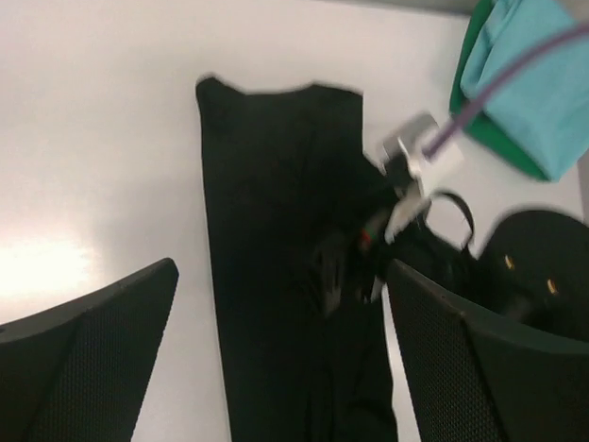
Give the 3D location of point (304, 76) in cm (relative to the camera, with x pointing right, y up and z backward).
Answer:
(1.1, 16.4, -42.3)

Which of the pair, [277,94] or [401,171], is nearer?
[401,171]

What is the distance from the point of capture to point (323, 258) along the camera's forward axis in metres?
0.280

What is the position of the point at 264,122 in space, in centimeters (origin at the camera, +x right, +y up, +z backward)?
(-3.2, 10.6, -39.8)

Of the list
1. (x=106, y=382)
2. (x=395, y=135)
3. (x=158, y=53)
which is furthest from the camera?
(x=158, y=53)

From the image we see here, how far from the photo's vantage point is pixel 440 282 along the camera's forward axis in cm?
25.5

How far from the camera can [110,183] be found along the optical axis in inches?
13.40

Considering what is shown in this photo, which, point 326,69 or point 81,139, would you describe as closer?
point 81,139

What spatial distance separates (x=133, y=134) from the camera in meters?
0.349

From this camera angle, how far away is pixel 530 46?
1.594 feet

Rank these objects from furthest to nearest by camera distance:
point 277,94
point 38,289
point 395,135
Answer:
point 277,94
point 38,289
point 395,135

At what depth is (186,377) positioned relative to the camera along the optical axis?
1.197 feet

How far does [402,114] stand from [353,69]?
0.087m

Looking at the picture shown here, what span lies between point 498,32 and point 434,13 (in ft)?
0.288

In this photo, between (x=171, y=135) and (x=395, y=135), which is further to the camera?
(x=171, y=135)

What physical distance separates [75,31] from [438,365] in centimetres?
39.3

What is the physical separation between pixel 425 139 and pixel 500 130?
0.379m

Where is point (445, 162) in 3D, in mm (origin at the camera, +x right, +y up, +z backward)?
(92, 35, -226)

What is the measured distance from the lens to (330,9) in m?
0.440

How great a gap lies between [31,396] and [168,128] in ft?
1.072

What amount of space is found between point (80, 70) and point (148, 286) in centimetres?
30.1

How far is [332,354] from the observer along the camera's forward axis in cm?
42.5

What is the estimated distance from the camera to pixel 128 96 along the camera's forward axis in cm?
34.8
